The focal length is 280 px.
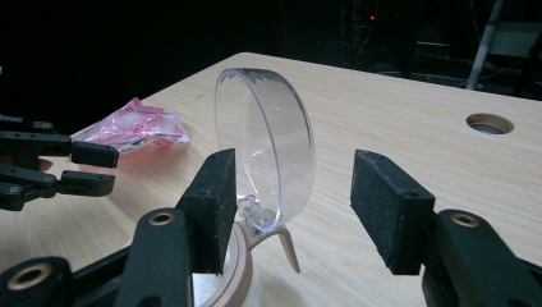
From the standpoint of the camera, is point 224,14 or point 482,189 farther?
point 224,14

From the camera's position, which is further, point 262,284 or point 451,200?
point 451,200

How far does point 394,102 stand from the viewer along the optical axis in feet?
1.384

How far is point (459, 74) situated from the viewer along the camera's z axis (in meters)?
1.624

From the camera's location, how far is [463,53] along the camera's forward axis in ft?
5.577

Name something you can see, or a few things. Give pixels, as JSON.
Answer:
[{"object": "lid", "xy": [266, 147]}]

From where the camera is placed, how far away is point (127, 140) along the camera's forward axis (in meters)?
0.360

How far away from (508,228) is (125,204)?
39.2 centimetres

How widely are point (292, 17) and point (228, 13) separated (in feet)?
1.147

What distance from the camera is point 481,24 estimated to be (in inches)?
60.03

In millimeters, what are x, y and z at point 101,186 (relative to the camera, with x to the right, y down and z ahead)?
(-150, 29, 245)

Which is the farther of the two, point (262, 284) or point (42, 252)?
point (42, 252)

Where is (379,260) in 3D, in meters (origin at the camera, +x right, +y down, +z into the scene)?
(0.092, 0.091, 0.234)

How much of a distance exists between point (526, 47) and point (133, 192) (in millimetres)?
1669

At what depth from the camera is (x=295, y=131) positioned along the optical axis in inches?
4.20

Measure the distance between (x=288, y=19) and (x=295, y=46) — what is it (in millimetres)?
152

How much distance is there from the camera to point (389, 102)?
1.390 ft

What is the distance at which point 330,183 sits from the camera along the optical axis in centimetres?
31.1
